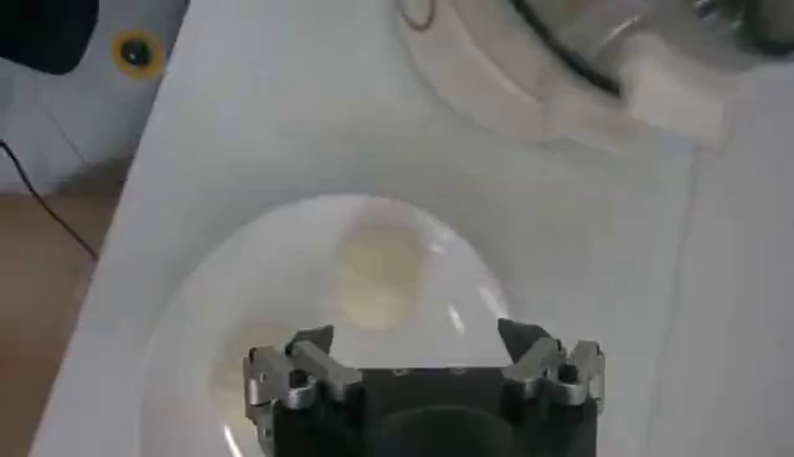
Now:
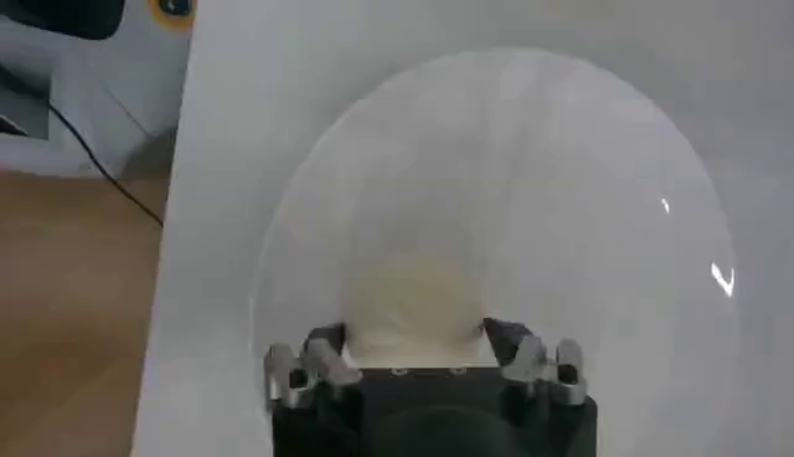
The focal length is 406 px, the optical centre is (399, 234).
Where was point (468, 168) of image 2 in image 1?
[321, 270]
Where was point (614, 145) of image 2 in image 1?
[429, 266]
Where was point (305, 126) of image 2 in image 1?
[206, 229]
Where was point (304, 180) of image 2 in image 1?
[198, 268]
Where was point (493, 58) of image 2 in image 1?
[349, 198]
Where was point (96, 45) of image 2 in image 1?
[52, 80]
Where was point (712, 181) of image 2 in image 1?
[504, 295]
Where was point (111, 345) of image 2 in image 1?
out of view
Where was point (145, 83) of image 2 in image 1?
[94, 120]
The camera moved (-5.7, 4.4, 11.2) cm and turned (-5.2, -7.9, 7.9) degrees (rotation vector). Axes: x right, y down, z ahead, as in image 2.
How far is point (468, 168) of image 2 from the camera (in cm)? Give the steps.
Match in image 1: (321, 270)
Lens distortion: small
Without the rotation = (321, 270) rotated by (5.2, 7.9, -7.9) degrees = (381, 239)
Parallax in x = 381 - 468 = -87 px
Pixels from centre = 381 - 399 = -18 px
Depth = (focal length * move right - pixels from centre * move ahead) / parallax = (406 * (-5.7) - (-18) * 11.2) / (-87) = (-2314.2 - (-201.6)) / (-87) = -2112.6 / (-87) = 24.3 cm
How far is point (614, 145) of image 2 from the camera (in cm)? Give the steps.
Match in image 1: (429, 266)
Lens distortion: small
Without the rotation = (429, 266) rotated by (5.2, 7.9, -7.9) degrees = (488, 221)
Parallax in x = 488 - 614 = -126 px
Pixels from centre = 488 - 399 = 89 px
Depth = (focal length * move right - pixels from centre * move ahead) / parallax = (406 * (-5.7) - 89 * 11.2) / (-126) = (-2314.2 - 996.8) / (-126) = -3311 / (-126) = 26.3 cm
